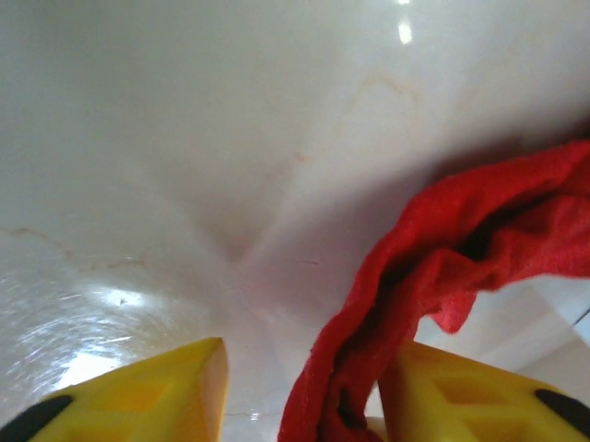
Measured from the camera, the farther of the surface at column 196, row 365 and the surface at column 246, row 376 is the surface at column 246, row 376.
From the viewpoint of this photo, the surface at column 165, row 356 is 8cm away.
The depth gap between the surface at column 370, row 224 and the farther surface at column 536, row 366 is 55cm.
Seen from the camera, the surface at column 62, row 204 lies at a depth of 5cm.
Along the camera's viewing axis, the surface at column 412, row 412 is 6cm out.
